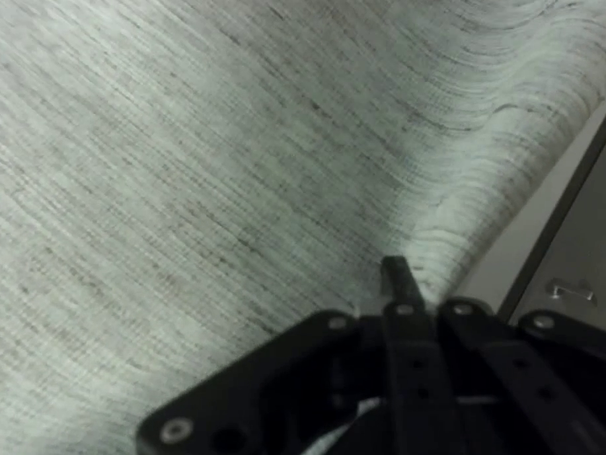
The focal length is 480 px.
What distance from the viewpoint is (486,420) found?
0.09m

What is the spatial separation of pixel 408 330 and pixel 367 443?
36 millimetres

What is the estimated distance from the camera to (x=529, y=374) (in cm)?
9.3

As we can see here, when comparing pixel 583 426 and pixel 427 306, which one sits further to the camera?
pixel 427 306

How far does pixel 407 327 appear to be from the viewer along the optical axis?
0.12 meters

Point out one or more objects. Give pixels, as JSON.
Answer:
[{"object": "handle", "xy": [575, 292]}]

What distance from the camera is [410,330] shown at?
0.12m

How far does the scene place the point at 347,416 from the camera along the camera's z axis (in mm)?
122

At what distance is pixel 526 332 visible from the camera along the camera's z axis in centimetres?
11.7

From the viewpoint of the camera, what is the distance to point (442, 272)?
149 mm

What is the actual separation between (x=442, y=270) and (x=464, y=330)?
0.118ft

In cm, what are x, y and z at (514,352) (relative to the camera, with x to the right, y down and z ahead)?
(4.4, 2.6, 10.0)

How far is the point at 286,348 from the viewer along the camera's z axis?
0.11m

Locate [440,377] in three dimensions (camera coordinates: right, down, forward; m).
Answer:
(0.027, 0.029, 0.093)

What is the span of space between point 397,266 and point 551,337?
0.172 ft

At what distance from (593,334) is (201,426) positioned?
0.298 feet

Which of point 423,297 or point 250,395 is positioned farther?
point 423,297
